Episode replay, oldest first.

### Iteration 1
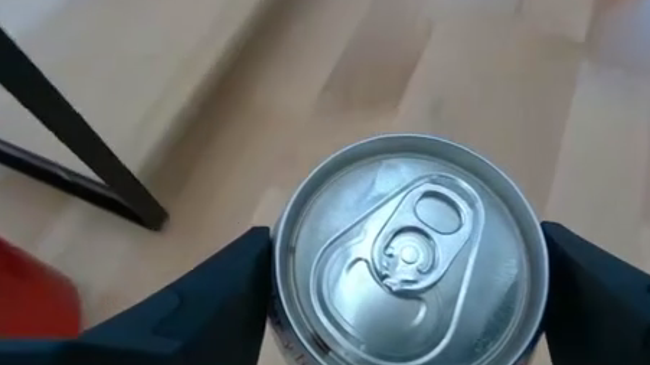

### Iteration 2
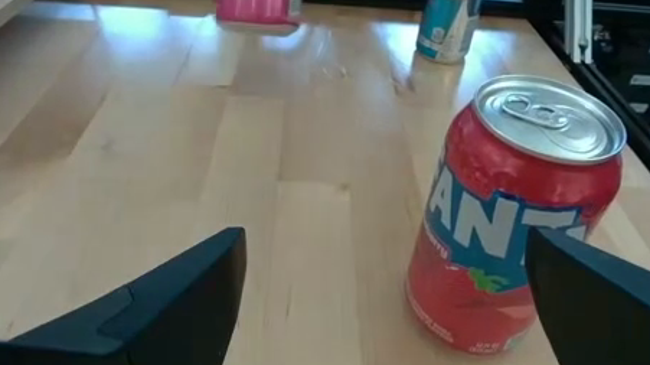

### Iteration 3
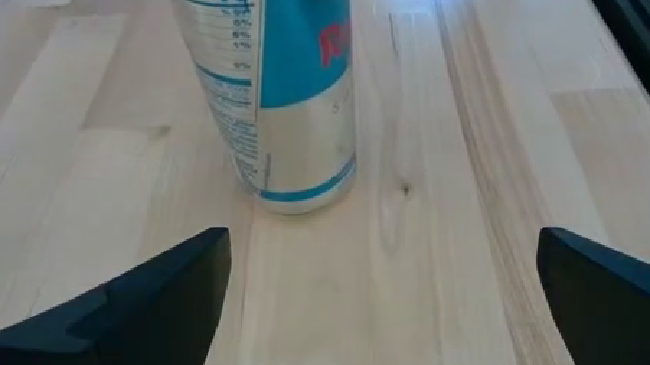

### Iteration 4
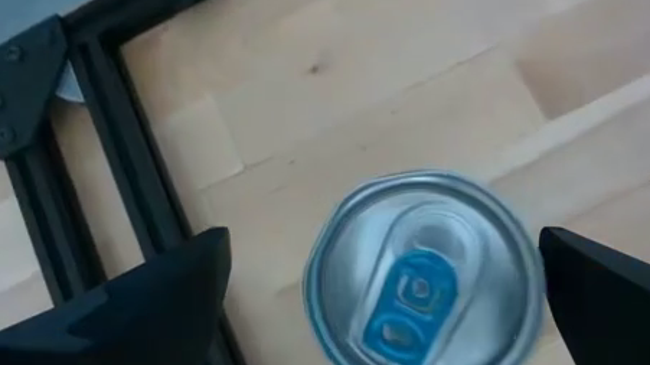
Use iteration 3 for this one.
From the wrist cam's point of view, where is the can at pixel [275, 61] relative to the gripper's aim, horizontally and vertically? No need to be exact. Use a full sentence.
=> Lining up the fingers on the can at pixel [275, 61] means moving them 3 cm left and 4 cm up.
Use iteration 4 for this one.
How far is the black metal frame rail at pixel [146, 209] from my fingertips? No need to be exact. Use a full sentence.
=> The straight-line distance between the gripper tips and the black metal frame rail at pixel [146, 209] is 17 cm.
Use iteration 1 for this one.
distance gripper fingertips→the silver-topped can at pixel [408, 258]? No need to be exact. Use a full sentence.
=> The Euclidean distance from the gripper fingertips to the silver-topped can at pixel [408, 258] is 2 cm.
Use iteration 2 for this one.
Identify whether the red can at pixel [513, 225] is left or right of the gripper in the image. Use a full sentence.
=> The red can at pixel [513, 225] lies to the gripper's right.
